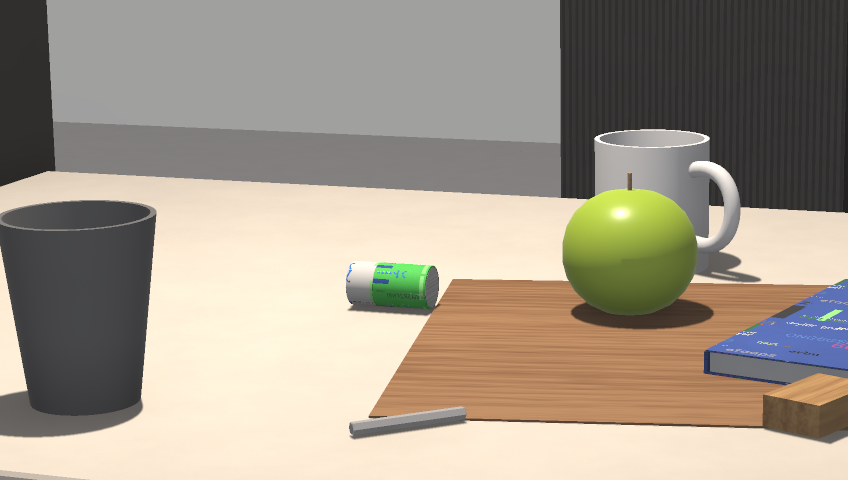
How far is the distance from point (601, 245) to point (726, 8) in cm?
148.0

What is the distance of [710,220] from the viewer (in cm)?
153.2

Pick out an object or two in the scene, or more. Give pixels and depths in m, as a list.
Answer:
- battery (392, 284): 1.274 m

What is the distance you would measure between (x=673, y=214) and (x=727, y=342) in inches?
4.59

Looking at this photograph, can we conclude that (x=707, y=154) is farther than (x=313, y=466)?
Yes

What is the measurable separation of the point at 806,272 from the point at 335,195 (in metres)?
0.424

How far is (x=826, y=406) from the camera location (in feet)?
3.340

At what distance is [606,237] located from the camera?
1224mm

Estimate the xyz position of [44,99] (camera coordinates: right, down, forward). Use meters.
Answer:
(-0.309, -0.114, 1.769)

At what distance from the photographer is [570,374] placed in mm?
1135

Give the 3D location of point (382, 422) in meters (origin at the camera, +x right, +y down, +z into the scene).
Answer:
(-0.020, 0.087, 1.039)

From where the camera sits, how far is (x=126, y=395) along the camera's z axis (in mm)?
1089

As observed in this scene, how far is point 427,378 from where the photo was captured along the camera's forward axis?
44.58 inches

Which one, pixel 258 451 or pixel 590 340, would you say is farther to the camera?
pixel 590 340

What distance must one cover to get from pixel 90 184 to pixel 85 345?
66.2 centimetres

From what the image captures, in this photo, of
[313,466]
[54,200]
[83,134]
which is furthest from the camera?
[83,134]

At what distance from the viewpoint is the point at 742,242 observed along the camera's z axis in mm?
1458

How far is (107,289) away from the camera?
1.064m
